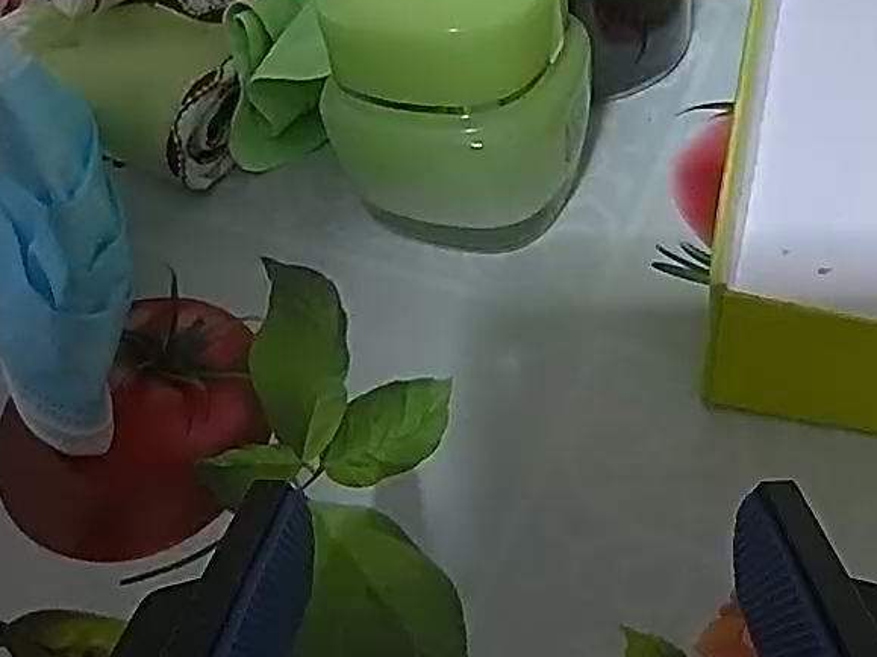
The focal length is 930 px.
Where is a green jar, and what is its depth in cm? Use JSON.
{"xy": [458, 55], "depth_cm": 16.6}
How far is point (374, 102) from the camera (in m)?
0.181
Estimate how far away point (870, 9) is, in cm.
25.0
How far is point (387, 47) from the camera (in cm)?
16.8
